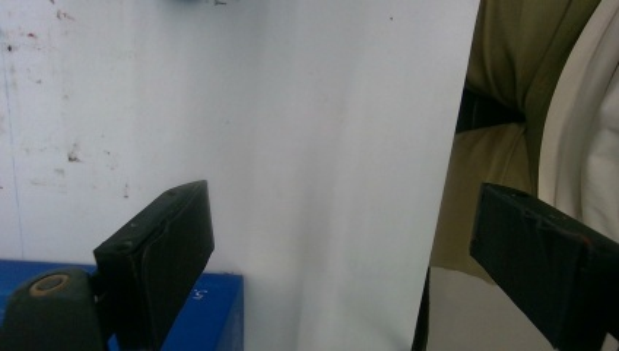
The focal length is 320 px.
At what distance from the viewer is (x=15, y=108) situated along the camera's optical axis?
0.678 ft

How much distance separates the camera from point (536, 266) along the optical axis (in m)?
0.07

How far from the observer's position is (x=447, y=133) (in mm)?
212

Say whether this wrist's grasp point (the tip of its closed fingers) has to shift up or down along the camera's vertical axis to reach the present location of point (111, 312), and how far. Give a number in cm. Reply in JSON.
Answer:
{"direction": "down", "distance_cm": 1.9}

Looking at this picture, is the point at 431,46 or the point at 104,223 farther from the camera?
the point at 104,223

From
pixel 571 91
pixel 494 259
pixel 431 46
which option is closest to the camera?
pixel 494 259

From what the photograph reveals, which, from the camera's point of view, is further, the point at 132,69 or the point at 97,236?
the point at 97,236

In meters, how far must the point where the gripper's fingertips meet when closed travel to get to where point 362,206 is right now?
0.11

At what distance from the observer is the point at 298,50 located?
201 millimetres

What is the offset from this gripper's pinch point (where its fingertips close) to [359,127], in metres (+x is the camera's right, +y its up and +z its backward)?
(0.024, 0.039, -0.098)

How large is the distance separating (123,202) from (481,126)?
380mm

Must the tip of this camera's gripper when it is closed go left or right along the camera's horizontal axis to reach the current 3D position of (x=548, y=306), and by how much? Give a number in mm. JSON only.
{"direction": "right", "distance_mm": 41}

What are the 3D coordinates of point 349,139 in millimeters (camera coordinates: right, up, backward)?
(27, 24, -213)

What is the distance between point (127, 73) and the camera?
0.20 m

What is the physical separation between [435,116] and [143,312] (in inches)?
7.86

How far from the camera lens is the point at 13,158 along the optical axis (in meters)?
0.21

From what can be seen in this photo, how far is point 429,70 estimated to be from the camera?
204mm

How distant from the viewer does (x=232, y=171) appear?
0.711 ft

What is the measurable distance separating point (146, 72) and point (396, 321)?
0.25 meters

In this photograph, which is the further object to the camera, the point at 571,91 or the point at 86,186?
the point at 571,91

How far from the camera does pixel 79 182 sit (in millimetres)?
217

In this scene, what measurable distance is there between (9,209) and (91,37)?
0.14 metres

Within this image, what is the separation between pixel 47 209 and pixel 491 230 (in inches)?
10.65

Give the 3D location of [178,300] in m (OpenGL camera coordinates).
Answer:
(-0.031, -0.030, -0.076)

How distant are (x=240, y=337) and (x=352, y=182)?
138mm

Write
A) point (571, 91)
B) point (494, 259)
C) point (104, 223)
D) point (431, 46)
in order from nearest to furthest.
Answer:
1. point (494, 259)
2. point (431, 46)
3. point (104, 223)
4. point (571, 91)

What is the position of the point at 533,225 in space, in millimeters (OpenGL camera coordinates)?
(49, -11, -69)
